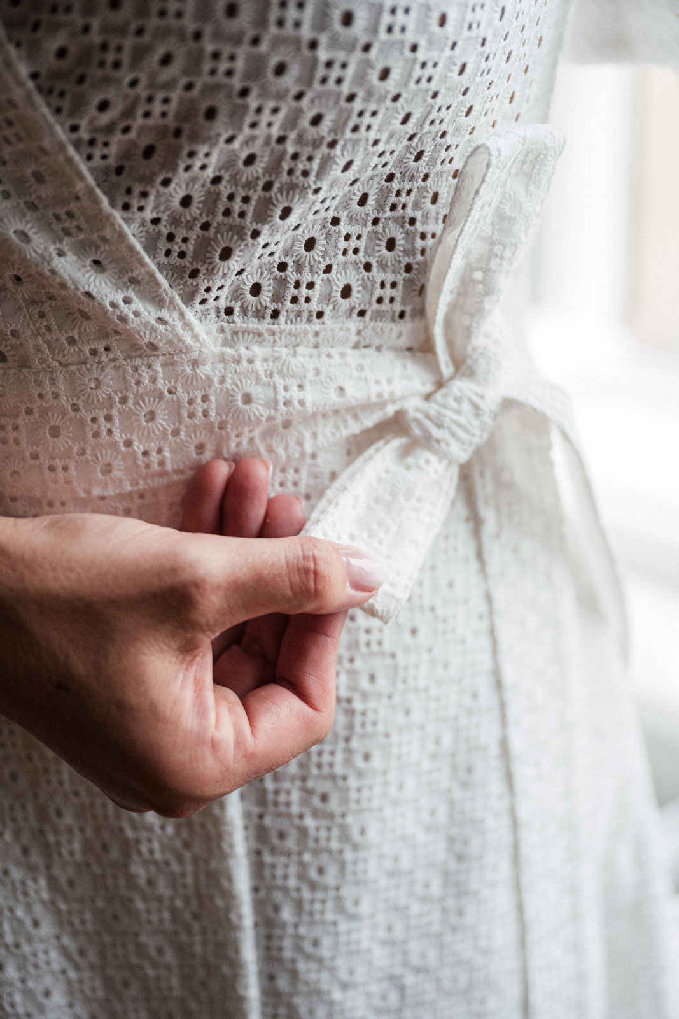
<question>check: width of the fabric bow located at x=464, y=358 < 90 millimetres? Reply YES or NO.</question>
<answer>YES</answer>
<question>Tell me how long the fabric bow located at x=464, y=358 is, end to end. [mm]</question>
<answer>Roughly 155 millimetres</answer>
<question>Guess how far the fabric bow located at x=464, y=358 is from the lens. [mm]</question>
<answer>Roughly 317 millimetres</answer>
